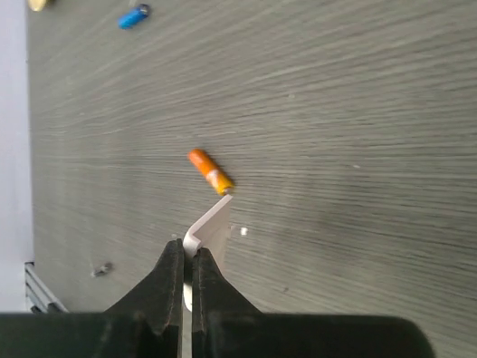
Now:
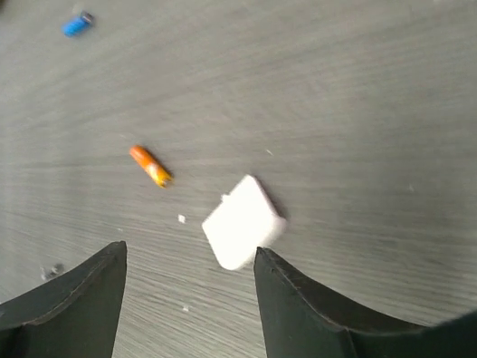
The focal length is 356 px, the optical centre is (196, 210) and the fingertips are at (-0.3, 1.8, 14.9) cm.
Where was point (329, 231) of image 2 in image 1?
[432, 266]
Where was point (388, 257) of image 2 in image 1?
out of view
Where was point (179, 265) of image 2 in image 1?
[240, 280]
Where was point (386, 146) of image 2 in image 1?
out of view
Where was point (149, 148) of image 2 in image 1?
[210, 152]
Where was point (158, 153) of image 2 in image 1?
[220, 158]
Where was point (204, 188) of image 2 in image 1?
[271, 201]
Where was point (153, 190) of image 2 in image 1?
[211, 197]
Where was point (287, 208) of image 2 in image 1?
[376, 233]
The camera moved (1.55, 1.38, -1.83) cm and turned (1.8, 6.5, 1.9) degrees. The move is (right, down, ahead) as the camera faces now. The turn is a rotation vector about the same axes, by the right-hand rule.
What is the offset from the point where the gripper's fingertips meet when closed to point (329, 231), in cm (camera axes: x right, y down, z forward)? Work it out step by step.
In image 1: (432, 266)
Lens distortion: small
With the camera's turn undone = (432, 266) rotated by (-1.8, -6.5, -1.9) degrees = (380, 267)
Parallax in x = 380 − 329 = 51 px
Pixels from centre = 380 − 196 = 184 px
Depth = (focal length × move right − pixels from centre × move ahead) ÷ parallax = (356 × 1.55 − 184 × (-1.83)) ÷ 51 = (551.8 − (-336.72)) ÷ 51 = 888.52 ÷ 51 = 17.4 cm
Right of the camera = (x − centre x) × depth ÷ focal length = (329 − 196) × 17.4 ÷ 356 = 6.5 cm
Down from the camera = (y − centre y) × depth ÷ focal length = (231 − 210) × 17.4 ÷ 356 = 1.0 cm
From the fingertips = (right, down, depth) − fingertips = (6.5, 1.0, 17.4) − (-0.3, 1.8, 14.9) = (6.8, -0.8, 2.5) cm
Between the fingers? no
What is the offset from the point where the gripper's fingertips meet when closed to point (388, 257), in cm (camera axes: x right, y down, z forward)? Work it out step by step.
In image 1: out of view, so can't triangulate
Depth ≈ 14.7 cm
Right of the camera ≈ 8.1 cm
Down from the camera ≈ 2.0 cm
From the fingertips = (right, down, depth) − fingertips = (8.1, 2.0, 14.7) − (-0.3, 1.8, 14.9) = (8.4, 0.2, -0.2) cm
Between the fingers? no
